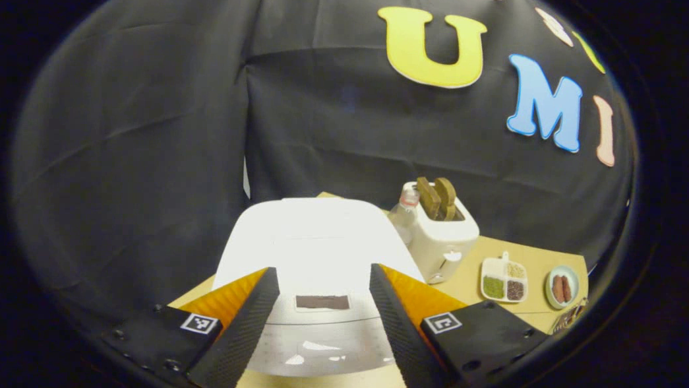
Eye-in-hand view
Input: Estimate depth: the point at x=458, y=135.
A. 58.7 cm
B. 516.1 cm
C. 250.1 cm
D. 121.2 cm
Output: A. 58.7 cm
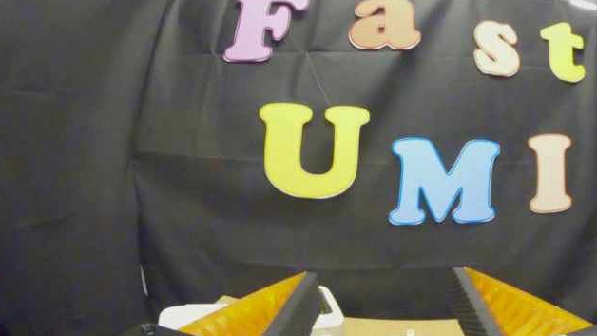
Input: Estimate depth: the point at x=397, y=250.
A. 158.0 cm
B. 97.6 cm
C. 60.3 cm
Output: B. 97.6 cm
